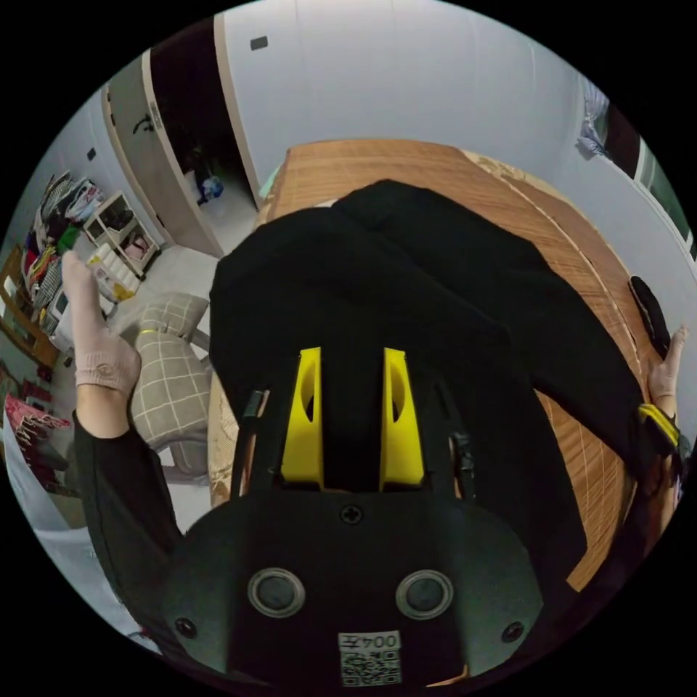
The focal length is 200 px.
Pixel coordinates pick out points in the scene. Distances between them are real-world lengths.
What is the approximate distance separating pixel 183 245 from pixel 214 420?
2.190 metres

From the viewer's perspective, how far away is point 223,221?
1.526m

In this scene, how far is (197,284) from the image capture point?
1.159 metres

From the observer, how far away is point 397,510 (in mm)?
46

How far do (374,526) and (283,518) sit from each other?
0.025 meters

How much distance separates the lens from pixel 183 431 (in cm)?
25.1

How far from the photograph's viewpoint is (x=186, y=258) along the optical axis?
1.306 m

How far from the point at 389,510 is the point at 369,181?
605 mm

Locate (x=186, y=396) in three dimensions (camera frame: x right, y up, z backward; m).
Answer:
(-0.277, -0.069, -0.273)

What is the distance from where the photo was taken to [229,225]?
1.479 metres

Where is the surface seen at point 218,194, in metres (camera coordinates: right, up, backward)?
(-1.675, 2.027, -1.778)

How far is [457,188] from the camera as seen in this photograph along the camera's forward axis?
412mm

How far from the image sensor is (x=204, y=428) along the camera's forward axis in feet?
0.925

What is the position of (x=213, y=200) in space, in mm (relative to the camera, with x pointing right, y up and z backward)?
(-1753, 1950, -1793)

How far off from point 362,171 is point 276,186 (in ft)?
0.800

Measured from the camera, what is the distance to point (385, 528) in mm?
42
